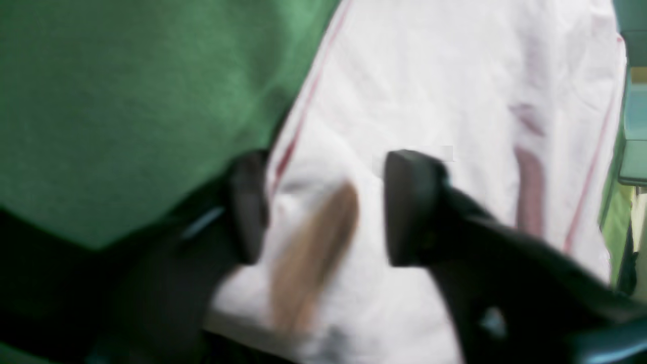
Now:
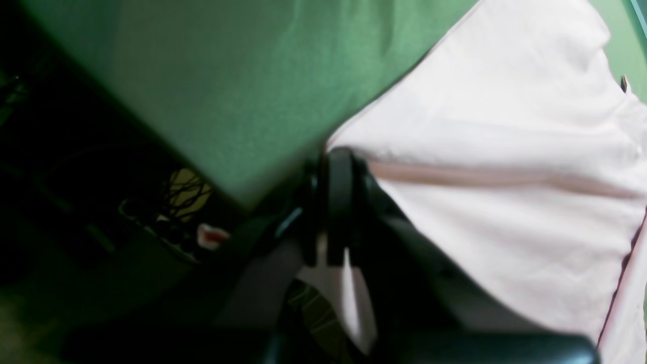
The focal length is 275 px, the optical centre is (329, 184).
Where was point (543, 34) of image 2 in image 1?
out of view
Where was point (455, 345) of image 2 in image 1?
on the gripper
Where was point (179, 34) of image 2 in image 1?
out of view
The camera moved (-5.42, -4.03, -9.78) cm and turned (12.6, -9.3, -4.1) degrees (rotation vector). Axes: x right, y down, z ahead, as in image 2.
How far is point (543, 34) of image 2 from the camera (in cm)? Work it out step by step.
In image 1: out of view, so can't triangulate
Depth: about 28.0 cm
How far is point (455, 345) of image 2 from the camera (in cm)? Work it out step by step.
In image 1: it moves with the camera, so can't triangulate
Depth: about 3.9 cm
